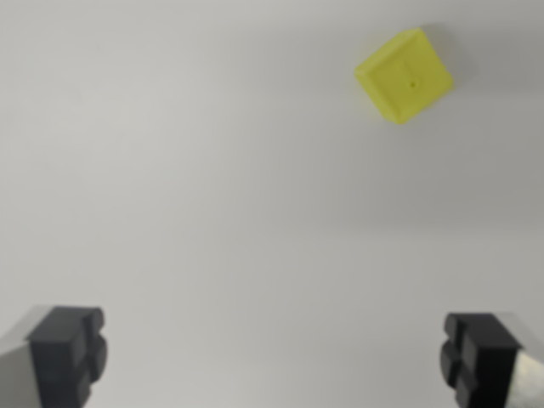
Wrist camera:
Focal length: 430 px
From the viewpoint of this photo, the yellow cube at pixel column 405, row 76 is 352 mm away.
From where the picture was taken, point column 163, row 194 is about 429 mm away.
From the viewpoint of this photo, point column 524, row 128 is 414 mm away.
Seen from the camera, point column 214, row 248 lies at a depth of 448 mm.
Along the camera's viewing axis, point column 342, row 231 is 444 mm out.
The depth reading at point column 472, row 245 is 450 mm.
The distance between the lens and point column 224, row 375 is 495 mm.
